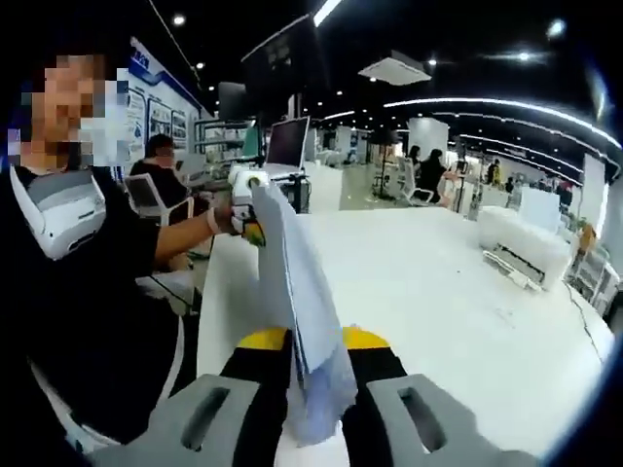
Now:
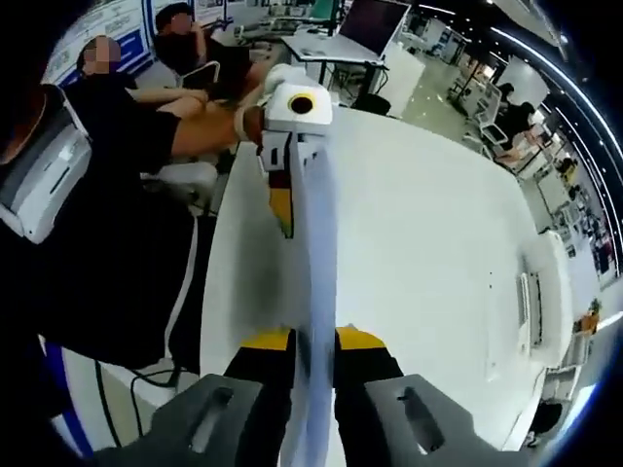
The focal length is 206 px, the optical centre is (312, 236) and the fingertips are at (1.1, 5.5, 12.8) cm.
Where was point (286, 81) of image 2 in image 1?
[242, 170]
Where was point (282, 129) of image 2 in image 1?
[244, 203]
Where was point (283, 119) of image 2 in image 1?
[244, 194]
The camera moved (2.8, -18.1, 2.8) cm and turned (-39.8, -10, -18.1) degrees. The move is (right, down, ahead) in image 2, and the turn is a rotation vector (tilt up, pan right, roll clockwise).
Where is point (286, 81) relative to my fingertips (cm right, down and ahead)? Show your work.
Match in image 1: (242, 170)
Lens distortion: too large to triangulate
Estimated depth ≈ 17.3 cm
Right of the camera ≈ -2.7 cm
Down from the camera ≈ -16.6 cm
Offset = (right, down, depth) − fingertips = (-2.7, -16.6, 17.3) − (1.1, 5.5, 12.8) = (-3.8, -22.1, 4.5) cm
Would closing now pinch that exact spot? no
